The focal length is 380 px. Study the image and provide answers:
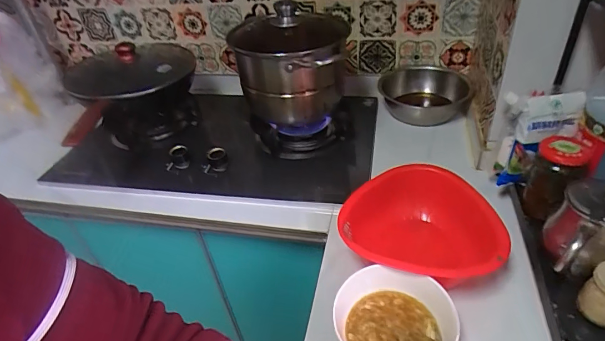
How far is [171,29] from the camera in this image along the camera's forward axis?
1.126 m

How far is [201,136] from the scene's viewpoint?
1.037 metres

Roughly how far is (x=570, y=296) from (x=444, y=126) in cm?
50.6

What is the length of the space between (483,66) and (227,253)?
0.736 metres

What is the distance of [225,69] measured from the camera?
1.177m

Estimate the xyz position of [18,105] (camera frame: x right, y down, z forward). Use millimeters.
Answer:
(-760, -175, 1021)

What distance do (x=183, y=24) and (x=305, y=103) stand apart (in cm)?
54.5

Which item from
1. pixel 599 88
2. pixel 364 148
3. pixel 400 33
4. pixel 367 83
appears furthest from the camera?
pixel 367 83

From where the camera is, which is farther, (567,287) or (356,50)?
(356,50)

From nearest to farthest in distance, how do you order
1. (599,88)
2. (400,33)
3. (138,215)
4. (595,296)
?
1. (595,296)
2. (599,88)
3. (138,215)
4. (400,33)

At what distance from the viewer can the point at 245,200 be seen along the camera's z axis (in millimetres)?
777

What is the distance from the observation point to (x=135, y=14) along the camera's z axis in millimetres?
1101

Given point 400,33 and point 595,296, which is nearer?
point 595,296

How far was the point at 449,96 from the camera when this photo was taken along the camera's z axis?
3.323 feet

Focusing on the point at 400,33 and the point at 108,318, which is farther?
the point at 400,33

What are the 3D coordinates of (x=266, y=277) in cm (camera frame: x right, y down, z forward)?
(-8.1, 23.9, 85.5)

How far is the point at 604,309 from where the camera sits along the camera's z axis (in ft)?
1.539

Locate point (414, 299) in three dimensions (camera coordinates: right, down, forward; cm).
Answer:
(15.8, 18.2, 53.7)

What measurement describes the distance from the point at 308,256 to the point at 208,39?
2.336ft

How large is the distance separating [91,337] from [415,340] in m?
0.389

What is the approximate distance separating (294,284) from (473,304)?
0.378 m

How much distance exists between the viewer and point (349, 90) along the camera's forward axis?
120.9 centimetres

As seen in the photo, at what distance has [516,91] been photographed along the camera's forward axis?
67.4 cm
